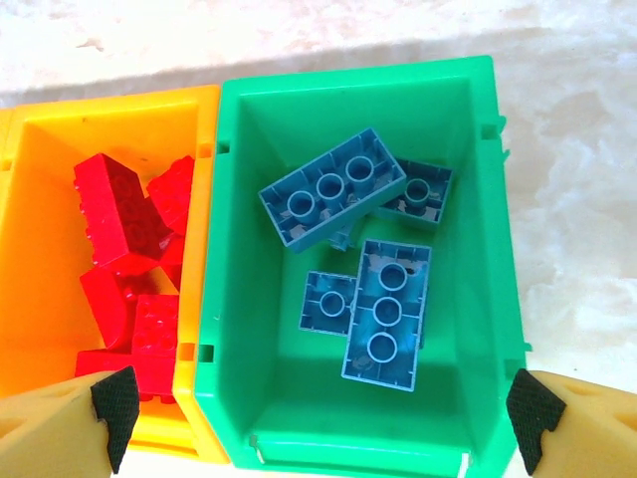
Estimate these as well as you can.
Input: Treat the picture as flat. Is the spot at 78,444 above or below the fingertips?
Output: The spot at 78,444 appears below the fingertips in the picture.
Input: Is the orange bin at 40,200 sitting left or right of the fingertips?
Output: That's left.
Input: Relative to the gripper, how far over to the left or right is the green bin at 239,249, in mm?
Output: I'd say 35 millimeters to the left.
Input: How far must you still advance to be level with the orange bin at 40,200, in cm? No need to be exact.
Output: Close to 14 centimeters.
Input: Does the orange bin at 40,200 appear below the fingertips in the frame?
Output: No.
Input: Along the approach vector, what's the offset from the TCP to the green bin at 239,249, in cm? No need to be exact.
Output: About 9 centimeters along the axis.
